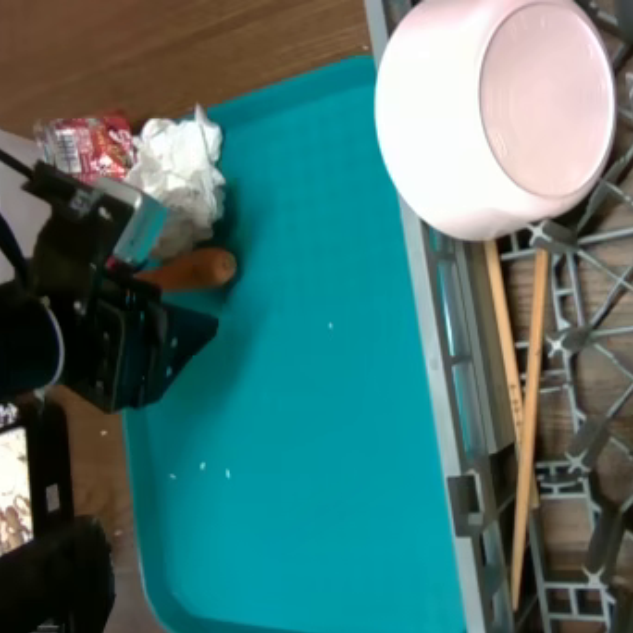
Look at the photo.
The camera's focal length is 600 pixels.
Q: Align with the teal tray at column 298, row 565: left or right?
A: Left.
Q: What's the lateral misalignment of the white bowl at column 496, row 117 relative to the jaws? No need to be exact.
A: 4 cm right.
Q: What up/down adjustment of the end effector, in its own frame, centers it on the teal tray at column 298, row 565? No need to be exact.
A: 27 cm down.
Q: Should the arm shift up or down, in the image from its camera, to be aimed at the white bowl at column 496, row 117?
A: Up.
